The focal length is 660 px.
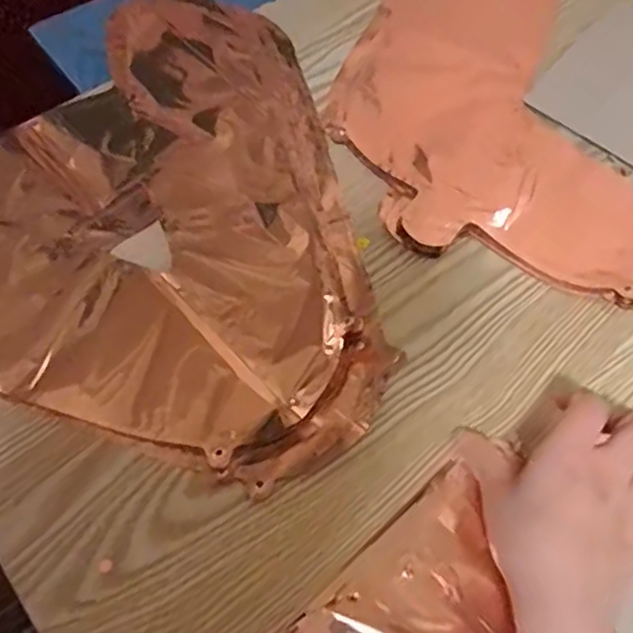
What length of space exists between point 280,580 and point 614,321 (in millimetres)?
270

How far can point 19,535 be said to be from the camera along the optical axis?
1.176 ft

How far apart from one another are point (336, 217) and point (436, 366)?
125mm

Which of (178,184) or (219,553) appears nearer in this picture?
(219,553)

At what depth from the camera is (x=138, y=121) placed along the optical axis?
48.2 centimetres

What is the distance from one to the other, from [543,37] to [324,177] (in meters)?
0.27

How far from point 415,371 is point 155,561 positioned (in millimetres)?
183

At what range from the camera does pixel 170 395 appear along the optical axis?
0.40m

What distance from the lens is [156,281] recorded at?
1.394 ft

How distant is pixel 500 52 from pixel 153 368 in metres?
0.41

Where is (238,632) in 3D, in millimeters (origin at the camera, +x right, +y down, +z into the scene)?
(-40, 157, 351)

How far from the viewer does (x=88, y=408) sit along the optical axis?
391 millimetres

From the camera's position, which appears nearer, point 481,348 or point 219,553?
point 219,553

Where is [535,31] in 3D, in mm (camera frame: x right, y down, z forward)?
(200, -261, 582)

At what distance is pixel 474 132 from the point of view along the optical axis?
20.13 inches

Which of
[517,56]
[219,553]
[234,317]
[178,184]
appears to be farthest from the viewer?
[517,56]

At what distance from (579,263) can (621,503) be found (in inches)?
7.09

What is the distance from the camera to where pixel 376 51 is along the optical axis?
0.55 metres

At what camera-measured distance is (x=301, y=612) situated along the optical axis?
355 millimetres

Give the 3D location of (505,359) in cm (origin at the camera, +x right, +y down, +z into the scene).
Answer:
(12.1, 2.5, 43.2)

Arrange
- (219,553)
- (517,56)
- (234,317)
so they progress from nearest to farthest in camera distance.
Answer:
1. (219,553)
2. (234,317)
3. (517,56)

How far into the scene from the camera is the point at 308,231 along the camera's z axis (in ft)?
1.50

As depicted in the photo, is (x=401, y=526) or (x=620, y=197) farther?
(x=620, y=197)
